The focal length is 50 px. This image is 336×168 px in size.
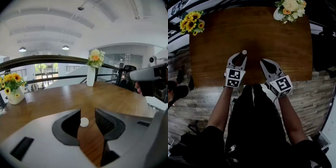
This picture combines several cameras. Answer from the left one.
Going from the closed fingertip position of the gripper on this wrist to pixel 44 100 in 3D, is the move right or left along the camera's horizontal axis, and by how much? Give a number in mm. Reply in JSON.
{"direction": "left", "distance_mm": 238}

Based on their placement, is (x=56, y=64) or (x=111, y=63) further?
(x=56, y=64)

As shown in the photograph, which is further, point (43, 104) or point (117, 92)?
point (117, 92)

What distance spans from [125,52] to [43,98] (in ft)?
14.52

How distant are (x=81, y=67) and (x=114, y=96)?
2256 mm

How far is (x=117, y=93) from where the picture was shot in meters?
0.35

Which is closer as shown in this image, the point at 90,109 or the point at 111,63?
the point at 90,109

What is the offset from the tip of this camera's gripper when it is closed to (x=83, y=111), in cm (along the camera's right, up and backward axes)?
(-1.8, -6.2, -8.5)

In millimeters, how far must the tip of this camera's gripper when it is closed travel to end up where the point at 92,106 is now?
126

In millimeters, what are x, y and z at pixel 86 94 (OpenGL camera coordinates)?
(16, -70, -329)

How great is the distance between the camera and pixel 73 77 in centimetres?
63.4

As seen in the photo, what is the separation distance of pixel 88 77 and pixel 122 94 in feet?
1.09

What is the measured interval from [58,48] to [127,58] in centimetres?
632.9

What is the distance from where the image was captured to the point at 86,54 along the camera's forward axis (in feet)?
11.05

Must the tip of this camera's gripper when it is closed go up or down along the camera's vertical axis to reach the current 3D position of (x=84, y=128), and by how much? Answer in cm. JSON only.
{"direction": "down", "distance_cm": 8.5}

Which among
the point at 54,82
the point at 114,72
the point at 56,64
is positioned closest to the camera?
the point at 54,82

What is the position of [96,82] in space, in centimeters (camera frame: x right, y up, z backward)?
(15.0, 1.4, -59.0)

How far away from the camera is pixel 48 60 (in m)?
0.39

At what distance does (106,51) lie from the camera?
3.47 metres

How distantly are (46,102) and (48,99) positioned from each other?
3.0 cm

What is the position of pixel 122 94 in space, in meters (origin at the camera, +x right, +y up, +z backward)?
(0.311, -0.088, -0.332)

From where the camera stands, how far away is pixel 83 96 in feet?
0.98

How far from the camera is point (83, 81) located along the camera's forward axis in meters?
2.54

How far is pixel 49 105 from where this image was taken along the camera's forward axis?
0.20 meters

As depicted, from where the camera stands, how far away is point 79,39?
138.38 inches

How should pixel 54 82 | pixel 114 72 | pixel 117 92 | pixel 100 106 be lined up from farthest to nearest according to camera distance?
pixel 114 72, pixel 54 82, pixel 117 92, pixel 100 106

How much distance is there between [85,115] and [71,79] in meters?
2.07
